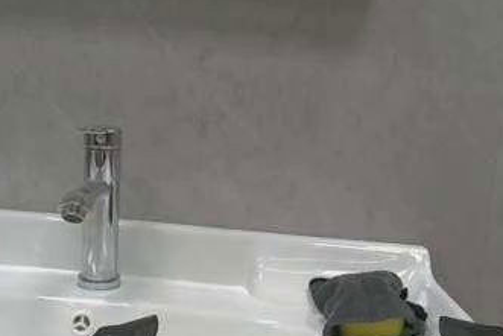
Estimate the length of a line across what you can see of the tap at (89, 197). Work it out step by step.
Physical span ≈ 18.9 cm
Edges: (88, 288), (90, 128)
Apparent span = √((90 - 88)² + (288 - 128)²) = 160 px
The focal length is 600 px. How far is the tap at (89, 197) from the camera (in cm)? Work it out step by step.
Distance = focal length × physical span / apparent span = 600 × 18.9 / 160 = 70.9 cm
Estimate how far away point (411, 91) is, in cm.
75.5
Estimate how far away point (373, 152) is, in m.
0.764
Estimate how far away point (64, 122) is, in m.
0.759
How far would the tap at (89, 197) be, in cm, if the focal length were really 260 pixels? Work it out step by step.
Distance = focal length × physical span / apparent span = 260 × 18.9 / 160 = 30.7 cm
